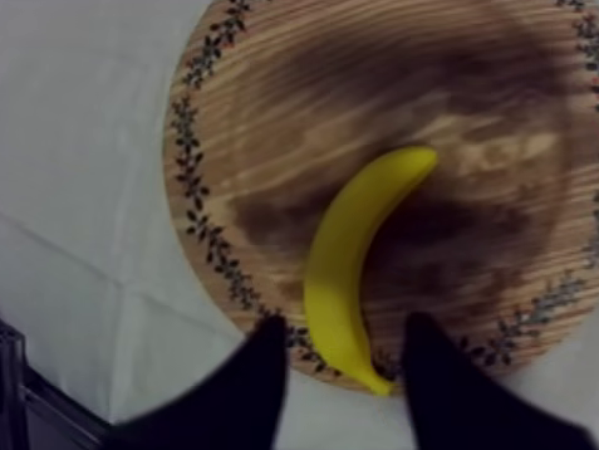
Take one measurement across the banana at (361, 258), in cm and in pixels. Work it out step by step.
Real size ≈ 12.5 cm
Opposite edges: (340, 370), (382, 156)
Size in the image = √((382 − 340)² + (370 − 156)²) = 218 px
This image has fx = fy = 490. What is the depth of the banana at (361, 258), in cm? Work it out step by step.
Distance = focal length × real size / size in the image = 490 × 12.5 / 218 = 28.1 cm
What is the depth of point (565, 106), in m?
0.26
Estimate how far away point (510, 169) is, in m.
0.27
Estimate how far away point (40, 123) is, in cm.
34.3
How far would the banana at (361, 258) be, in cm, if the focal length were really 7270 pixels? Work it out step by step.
Distance = focal length × real size / size in the image = 7270 × 12.5 / 218 = 416.9 cm
